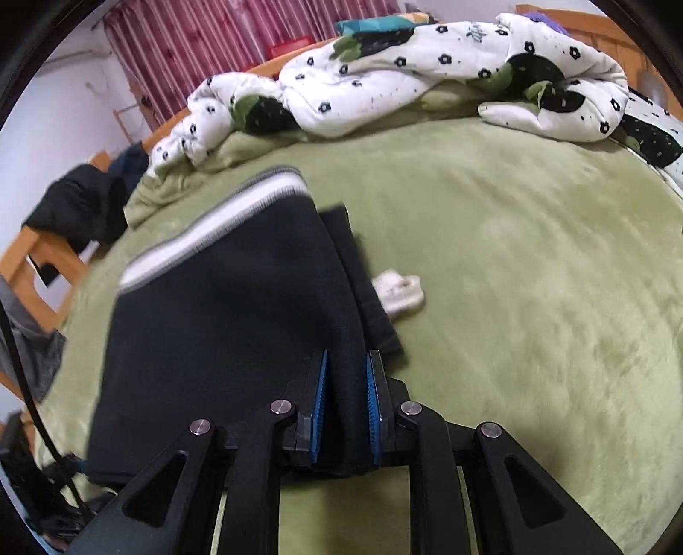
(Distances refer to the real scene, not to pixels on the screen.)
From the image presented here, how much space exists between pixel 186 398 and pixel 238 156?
24.70 inches

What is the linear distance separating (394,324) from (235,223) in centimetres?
14.1

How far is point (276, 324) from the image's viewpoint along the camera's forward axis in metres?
0.15

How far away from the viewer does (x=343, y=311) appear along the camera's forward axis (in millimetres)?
132

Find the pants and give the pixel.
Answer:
(222, 308)

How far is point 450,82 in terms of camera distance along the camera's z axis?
372 mm

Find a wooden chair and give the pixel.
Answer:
[62, 258]

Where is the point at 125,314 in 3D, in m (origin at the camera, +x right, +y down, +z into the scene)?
(-0.218, 0.023, 0.192)

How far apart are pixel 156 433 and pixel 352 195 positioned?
1.046 feet

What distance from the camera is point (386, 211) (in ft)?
0.89

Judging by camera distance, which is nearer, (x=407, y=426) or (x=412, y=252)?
(x=407, y=426)

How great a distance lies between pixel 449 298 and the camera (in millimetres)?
179

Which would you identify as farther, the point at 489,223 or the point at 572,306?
the point at 489,223

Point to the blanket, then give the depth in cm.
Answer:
(512,256), 18.1 cm

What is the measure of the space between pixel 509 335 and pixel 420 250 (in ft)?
0.35

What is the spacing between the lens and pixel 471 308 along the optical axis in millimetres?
167

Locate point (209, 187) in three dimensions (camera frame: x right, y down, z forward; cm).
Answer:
(-34.8, -26.5, 57.2)

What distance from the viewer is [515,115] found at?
0.32m

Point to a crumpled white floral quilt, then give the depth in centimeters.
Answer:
(384, 81), 39.7 centimeters

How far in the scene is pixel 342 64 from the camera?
16.66 inches

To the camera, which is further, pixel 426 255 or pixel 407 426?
pixel 426 255
